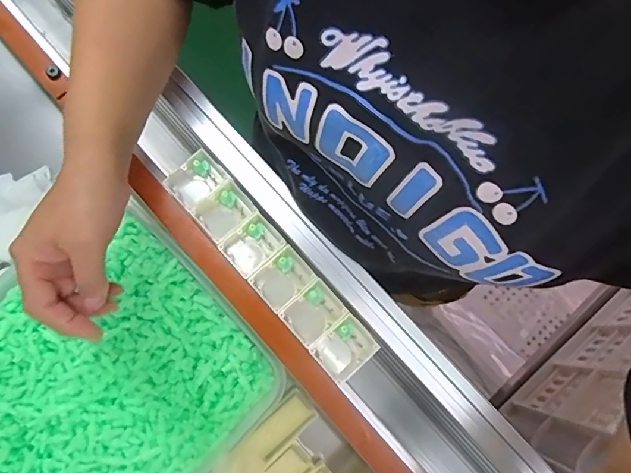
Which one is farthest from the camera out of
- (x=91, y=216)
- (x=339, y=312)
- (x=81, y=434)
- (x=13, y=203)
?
(x=13, y=203)

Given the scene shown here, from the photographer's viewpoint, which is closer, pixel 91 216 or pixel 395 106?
pixel 395 106

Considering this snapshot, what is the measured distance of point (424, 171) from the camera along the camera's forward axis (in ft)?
0.809

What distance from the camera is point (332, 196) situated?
1.117 feet

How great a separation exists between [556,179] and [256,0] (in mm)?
179

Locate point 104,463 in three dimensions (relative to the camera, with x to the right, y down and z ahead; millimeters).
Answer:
(-185, 198, 383)

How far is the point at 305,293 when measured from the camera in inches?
13.61

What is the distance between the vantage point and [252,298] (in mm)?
358

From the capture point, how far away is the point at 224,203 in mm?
367

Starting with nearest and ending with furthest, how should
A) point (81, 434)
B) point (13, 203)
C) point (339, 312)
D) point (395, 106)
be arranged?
point (395, 106), point (339, 312), point (81, 434), point (13, 203)

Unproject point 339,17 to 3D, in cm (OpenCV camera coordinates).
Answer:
(1.2, -11.0, 22.5)

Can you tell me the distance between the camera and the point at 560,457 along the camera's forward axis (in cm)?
47.9

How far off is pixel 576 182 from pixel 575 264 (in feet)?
0.192

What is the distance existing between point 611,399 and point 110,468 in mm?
518

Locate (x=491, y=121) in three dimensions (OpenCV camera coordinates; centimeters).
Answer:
(8.1, -5.3, 21.2)

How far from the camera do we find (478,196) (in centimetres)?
23.3

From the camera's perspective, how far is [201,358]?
417 millimetres

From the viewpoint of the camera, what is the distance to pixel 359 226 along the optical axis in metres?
0.337

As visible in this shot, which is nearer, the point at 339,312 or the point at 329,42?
the point at 329,42

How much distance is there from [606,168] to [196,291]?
323 millimetres

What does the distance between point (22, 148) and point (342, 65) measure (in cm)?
86.1
